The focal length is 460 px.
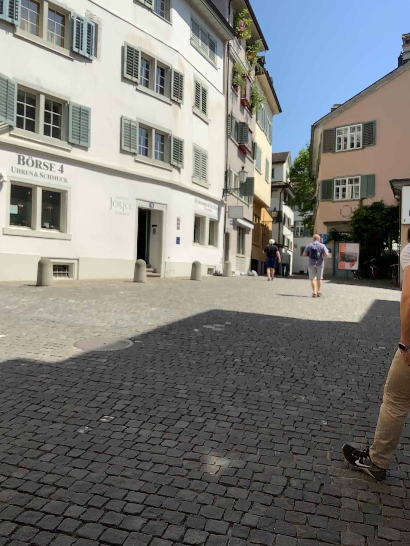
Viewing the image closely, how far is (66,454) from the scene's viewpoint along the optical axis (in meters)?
2.93

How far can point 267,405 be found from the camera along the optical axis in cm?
389

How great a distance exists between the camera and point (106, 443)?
10.1ft

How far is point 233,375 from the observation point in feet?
15.5

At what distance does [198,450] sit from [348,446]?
0.99 metres

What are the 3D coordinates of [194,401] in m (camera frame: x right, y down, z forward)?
(-0.10, 1.12, 3.95)

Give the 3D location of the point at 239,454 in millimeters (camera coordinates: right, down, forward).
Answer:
(218, 1197, 2996)

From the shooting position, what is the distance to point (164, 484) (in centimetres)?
262

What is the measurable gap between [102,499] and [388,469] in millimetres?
1675

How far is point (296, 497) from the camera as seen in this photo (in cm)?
252

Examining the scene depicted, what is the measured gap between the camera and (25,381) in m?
4.35

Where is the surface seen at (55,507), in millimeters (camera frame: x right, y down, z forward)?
(-778, 1225, 2373)

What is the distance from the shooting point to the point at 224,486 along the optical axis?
2611 millimetres

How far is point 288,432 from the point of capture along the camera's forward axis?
3336 mm
